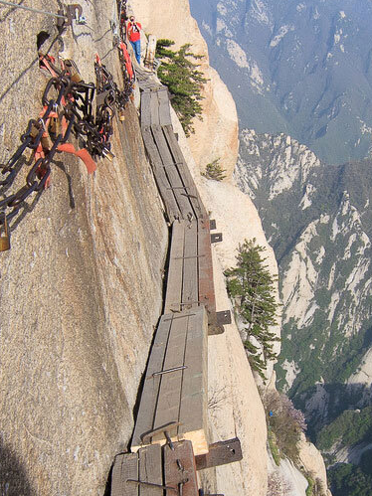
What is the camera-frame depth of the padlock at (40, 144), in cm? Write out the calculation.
Edge pixels: (40, 124), (41, 158)
True span parallel to the image plane ≈ 27.2 cm
Apparent span = √((41 − 40)² + (158 − 124)²) = 34 px
Focal length ≈ 540 px
Distance from the camera = focal length × true span ÷ apparent span = 540 × 27.2 ÷ 34 = 432.0 cm
